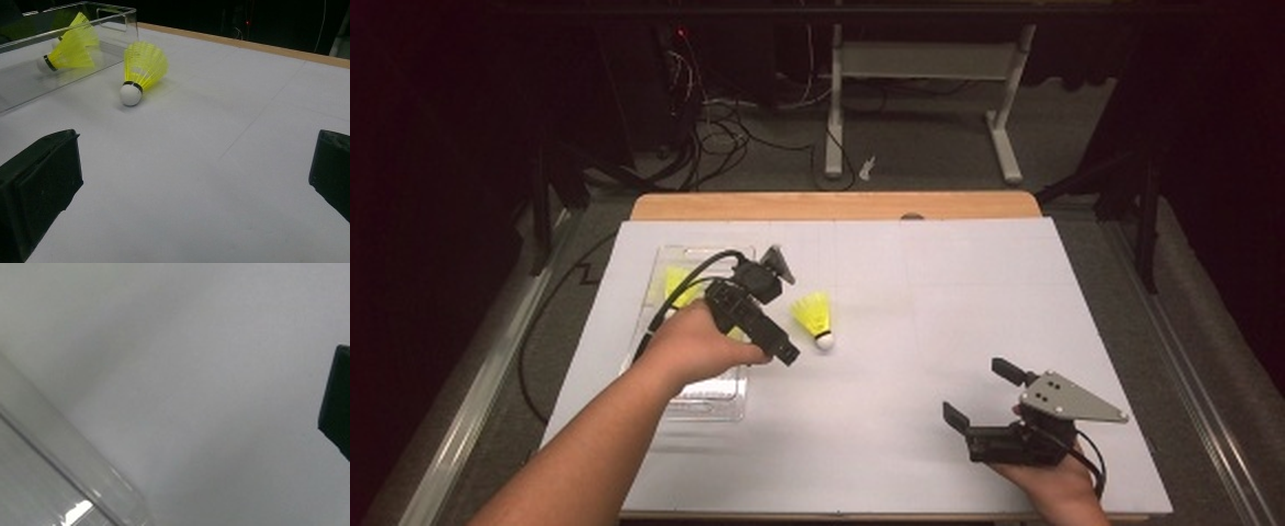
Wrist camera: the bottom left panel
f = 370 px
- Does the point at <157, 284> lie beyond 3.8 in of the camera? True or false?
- True
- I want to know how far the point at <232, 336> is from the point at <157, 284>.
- Around 2.0 in
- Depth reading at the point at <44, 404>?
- Around 7.2 in
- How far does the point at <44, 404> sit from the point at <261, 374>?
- Around 4.7 in
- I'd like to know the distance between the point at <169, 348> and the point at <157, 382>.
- Around 0.8 in
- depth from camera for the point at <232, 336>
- Around 8.1 in
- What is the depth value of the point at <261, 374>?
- Around 8.3 in
